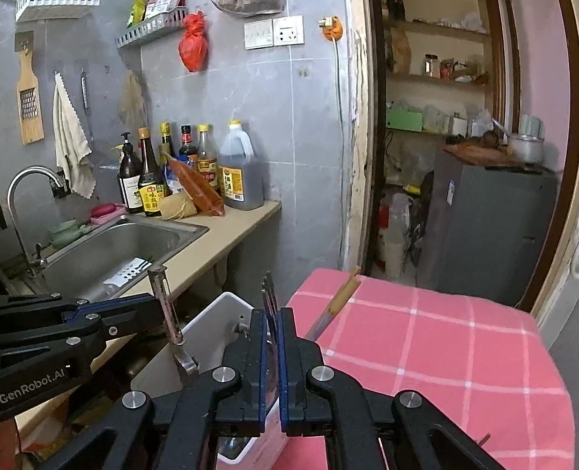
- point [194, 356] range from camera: 200 millimetres
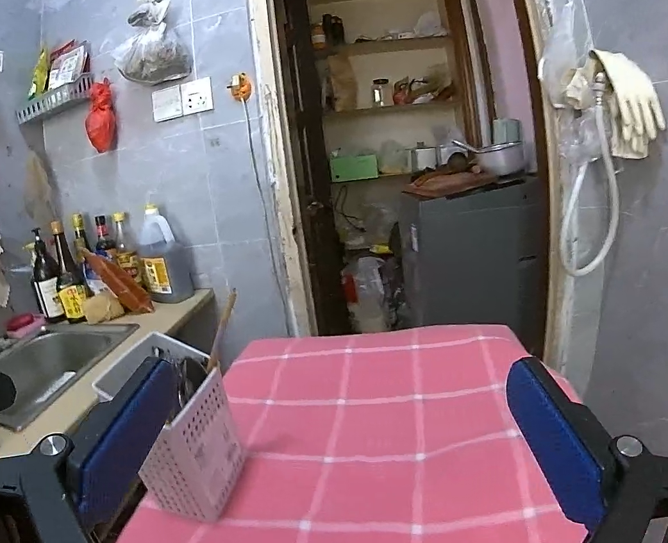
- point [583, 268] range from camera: 821 millimetres
